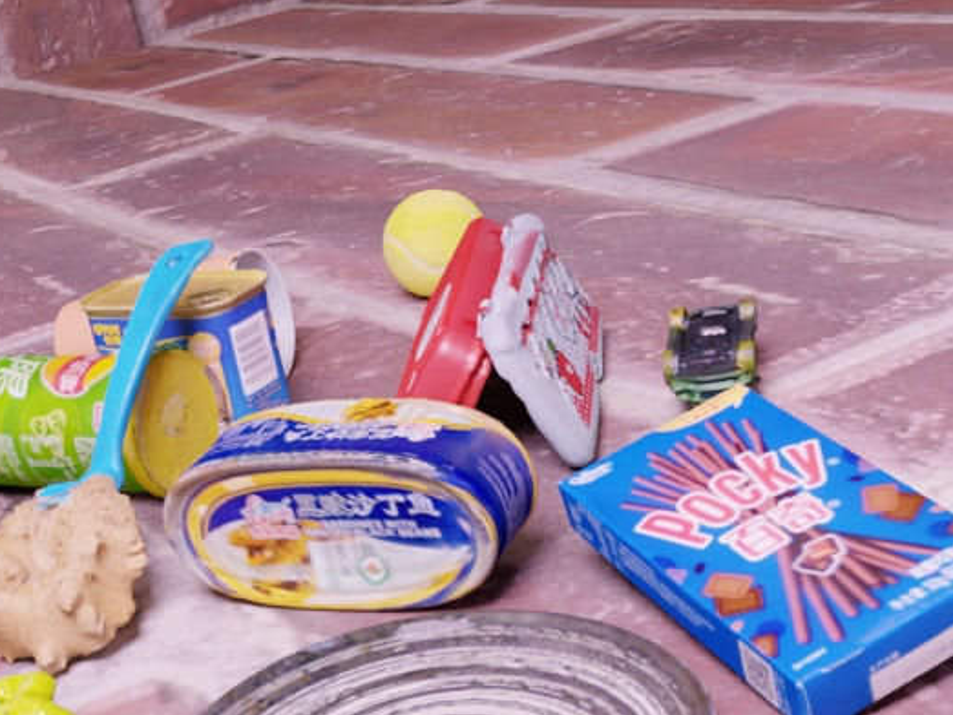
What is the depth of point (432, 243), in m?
1.00
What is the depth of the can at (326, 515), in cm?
66.8
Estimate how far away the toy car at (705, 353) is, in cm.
79.5
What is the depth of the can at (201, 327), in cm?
87.1
